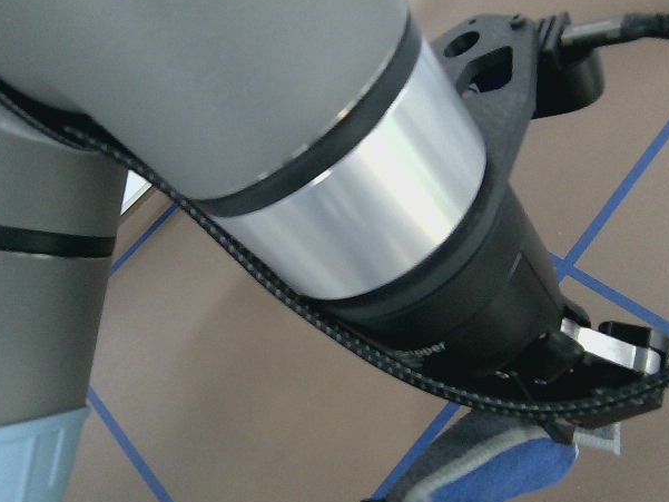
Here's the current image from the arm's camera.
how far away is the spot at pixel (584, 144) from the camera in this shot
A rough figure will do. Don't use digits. Fifty-one centimetres
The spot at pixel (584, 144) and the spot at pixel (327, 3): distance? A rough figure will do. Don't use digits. Forty-eight centimetres
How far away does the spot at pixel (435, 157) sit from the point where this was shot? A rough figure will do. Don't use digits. Twelve centimetres
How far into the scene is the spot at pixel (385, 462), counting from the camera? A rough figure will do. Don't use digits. Forty-four centimetres
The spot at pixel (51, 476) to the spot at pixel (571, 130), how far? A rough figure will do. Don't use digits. Fifty-three centimetres
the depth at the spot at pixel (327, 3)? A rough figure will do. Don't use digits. Ten centimetres
